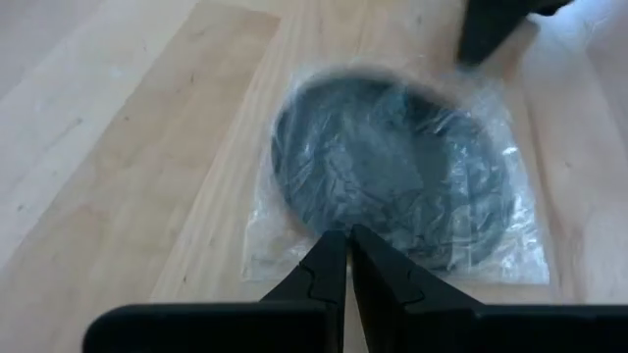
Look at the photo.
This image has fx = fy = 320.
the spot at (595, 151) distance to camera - 15cm
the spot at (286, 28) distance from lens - 18cm
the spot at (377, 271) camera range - 7cm
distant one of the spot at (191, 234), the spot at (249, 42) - the spot at (249, 42)
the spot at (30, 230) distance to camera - 11cm
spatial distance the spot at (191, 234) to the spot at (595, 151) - 19cm
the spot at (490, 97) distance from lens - 17cm
